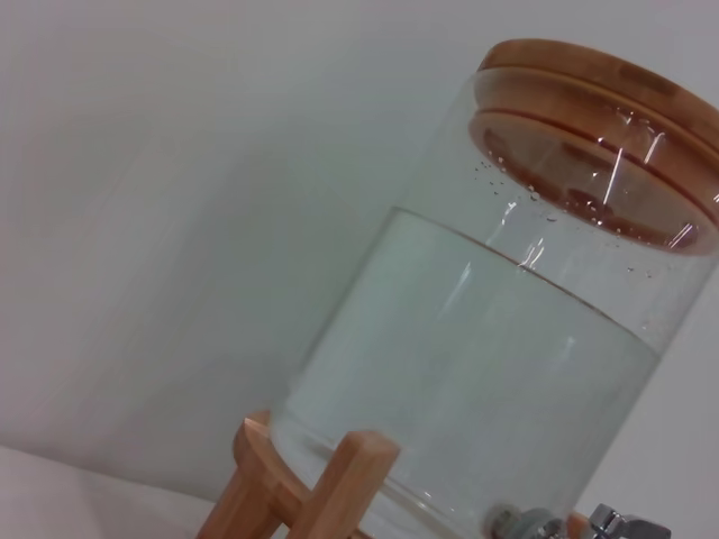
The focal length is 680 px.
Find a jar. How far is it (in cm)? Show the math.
Pixel: (500, 330)
Edge pixels: (382, 227), (646, 381)
Span in pixels = sqrt((646 - 382)^2 + (381 - 227)^2) = 306 px
Actual span: about 13.6 cm
Depth = focal length * actual span / span in pixels = 680 * 13.6 / 306 = 30.2 cm
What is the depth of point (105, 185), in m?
0.407
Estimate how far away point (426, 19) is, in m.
0.456
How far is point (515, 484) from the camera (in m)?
0.292
